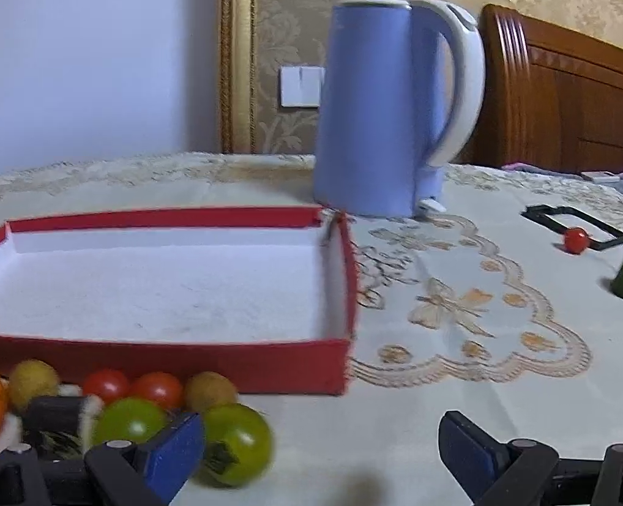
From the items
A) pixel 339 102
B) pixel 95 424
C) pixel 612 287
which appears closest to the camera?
pixel 95 424

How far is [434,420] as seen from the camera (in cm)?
20.8

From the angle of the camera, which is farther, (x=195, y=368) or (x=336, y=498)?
(x=195, y=368)

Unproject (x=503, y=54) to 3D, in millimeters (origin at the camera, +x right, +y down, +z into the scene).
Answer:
(458, -495, 974)

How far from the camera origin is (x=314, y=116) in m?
0.989

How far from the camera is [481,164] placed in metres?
1.086

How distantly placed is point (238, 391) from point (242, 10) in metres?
0.859

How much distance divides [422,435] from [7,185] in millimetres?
728

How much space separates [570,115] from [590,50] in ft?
0.769

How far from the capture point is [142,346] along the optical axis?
0.677ft

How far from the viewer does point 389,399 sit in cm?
22.3

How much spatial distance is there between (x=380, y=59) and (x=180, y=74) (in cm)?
69.2

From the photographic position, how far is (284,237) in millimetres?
386

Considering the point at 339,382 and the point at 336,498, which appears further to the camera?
the point at 339,382

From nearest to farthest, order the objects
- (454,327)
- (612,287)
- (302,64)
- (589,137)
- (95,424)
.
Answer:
(95,424) < (454,327) < (612,287) < (302,64) < (589,137)

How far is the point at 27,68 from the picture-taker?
2.846 ft

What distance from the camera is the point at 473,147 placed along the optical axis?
1.114 metres

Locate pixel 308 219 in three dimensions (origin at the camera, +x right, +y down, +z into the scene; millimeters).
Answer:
(-2, -28, 384)

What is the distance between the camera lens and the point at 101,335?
0.268 m

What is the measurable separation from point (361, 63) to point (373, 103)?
0.043 meters

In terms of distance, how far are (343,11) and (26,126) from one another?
860 millimetres

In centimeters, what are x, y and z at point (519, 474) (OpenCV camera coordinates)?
(3.9, 4.0, 7.2)

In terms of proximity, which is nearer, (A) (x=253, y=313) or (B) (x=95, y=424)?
(B) (x=95, y=424)
